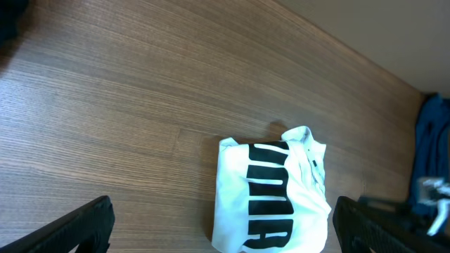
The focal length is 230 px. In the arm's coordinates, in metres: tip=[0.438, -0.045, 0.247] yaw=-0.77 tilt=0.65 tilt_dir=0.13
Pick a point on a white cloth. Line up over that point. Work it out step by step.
White cloth: pixel (272, 210)
Where the gripper would land: (147, 155)
Gap right in the picture: about 0.178 m
Gap up in the picture: about -0.083 m
Picture right, in the arm's axes = (cos(yaw), sin(yaw)) = (cos(-0.77), sin(-0.77)) = (0.718, -0.696)
Picture up, in the arm's axes = (-sin(yaw), cos(yaw)) = (0.696, 0.718)
Move = gap right * picture right + gap up * picture up = 0.178 * (0.718, -0.696) + (-0.083) * (0.696, 0.718) = (0.070, -0.183) m
New position = tip + move = (0.438, -0.045) + (0.070, -0.183) = (0.508, -0.228) m
Length of the move = sqrt(0.070^2 + (-0.183)^2) = 0.196 m
Lined up to begin with (within 0.02 m)? 0.196 >= 0.02, so no
